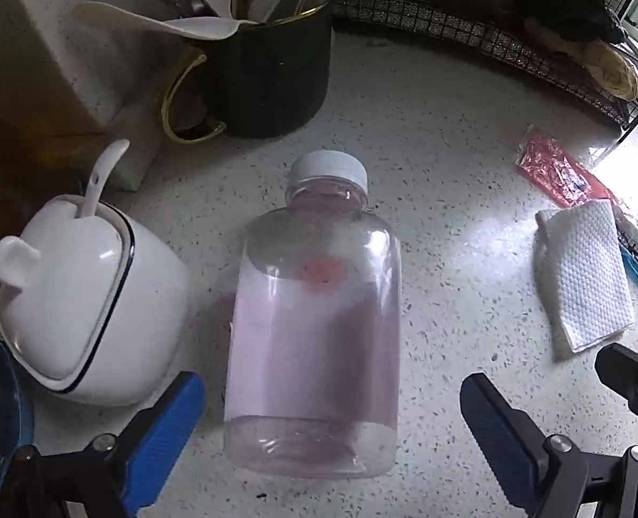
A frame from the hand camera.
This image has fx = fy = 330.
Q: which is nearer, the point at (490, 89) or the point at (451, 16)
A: The point at (451, 16)
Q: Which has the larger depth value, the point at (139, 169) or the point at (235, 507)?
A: The point at (139, 169)
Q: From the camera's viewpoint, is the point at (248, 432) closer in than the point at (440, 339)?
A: Yes
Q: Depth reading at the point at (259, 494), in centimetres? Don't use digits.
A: Twelve centimetres
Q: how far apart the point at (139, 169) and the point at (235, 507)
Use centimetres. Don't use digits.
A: Nineteen centimetres
